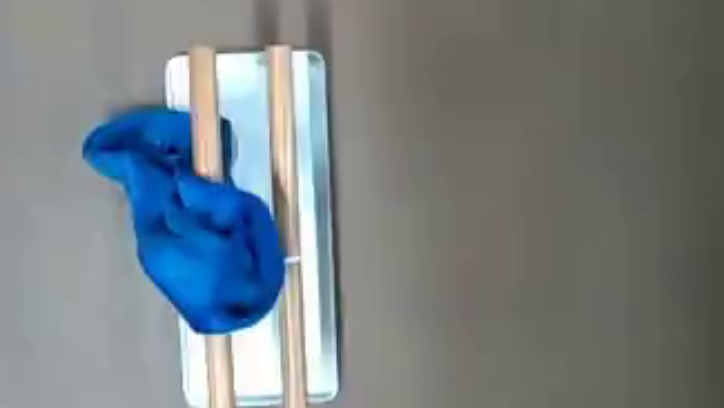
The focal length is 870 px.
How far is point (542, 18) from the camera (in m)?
0.587
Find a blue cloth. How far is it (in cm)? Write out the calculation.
Pixel: (210, 246)
Edge pixels: (138, 256), (228, 182)
Size in pixels = sqrt((228 - 138)**2 + (256 - 182)**2) = 117 px
Physical size ~ 6.3 cm
Depth = focal length * physical size / size in pixels = 870 * 6.3 / 117 = 46.8 cm
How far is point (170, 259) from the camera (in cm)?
44.3
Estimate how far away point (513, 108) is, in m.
0.591
